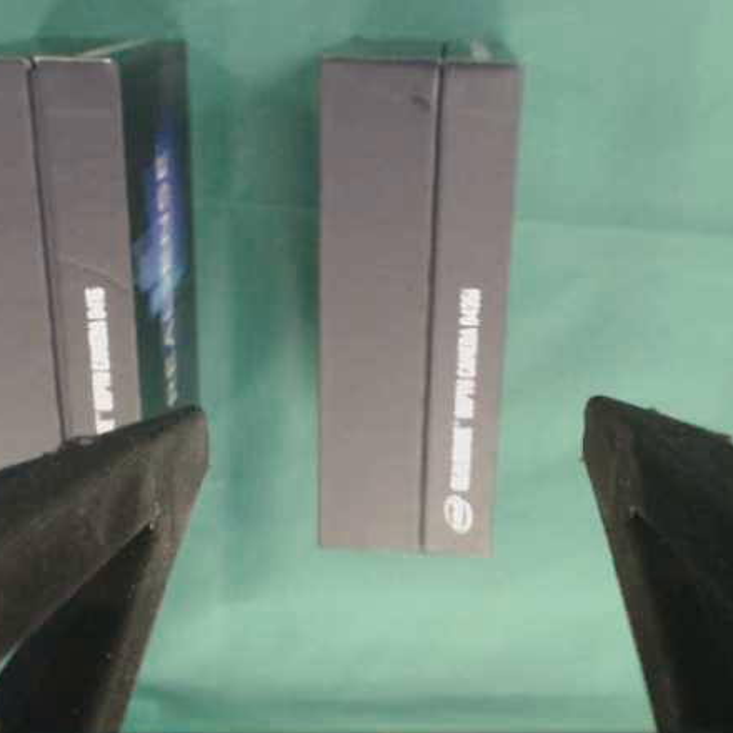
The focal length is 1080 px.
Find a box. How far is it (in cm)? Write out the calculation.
Pixel: (420, 117)
Edges: (320, 296), (505, 298)
Size in the image = √((505 - 320)² + (298 - 296)²) = 185 px
Physical size ≈ 5.1 cm
Depth = focal length × physical size / size in the image = 1080 × 5.1 / 185 = 29.8 cm
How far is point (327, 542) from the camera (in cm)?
32.4
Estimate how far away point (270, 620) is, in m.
0.44
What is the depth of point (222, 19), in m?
0.36
